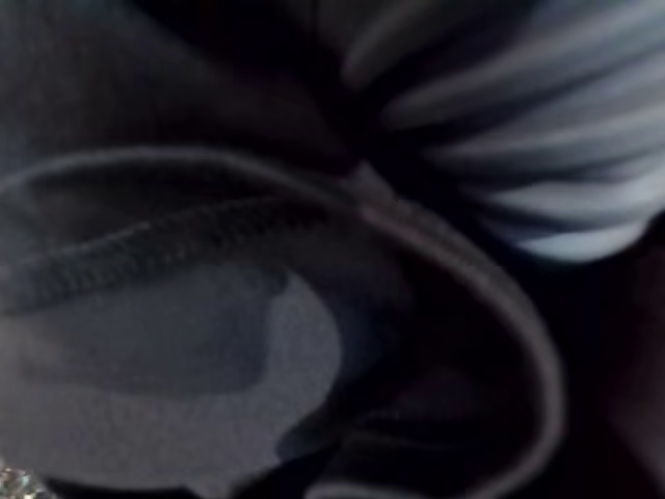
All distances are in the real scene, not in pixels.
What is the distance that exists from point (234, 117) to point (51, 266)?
46 mm

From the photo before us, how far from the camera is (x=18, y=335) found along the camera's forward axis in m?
0.060

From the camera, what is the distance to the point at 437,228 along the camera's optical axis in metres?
0.061

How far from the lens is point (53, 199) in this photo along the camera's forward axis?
0.199ft

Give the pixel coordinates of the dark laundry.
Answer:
[207,312]

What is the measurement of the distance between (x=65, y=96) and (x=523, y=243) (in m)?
0.092

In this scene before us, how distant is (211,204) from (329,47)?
0.120 feet

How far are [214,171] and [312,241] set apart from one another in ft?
0.075

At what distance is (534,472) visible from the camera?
66mm

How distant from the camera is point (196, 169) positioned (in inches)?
2.45

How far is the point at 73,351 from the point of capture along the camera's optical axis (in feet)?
0.207

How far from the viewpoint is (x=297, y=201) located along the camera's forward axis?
0.065 meters

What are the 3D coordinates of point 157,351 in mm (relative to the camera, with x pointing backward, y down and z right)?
(-66, 17, -37)

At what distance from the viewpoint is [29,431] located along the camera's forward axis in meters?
0.062

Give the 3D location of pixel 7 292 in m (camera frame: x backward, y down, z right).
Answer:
(-0.059, 0.005, -0.061)
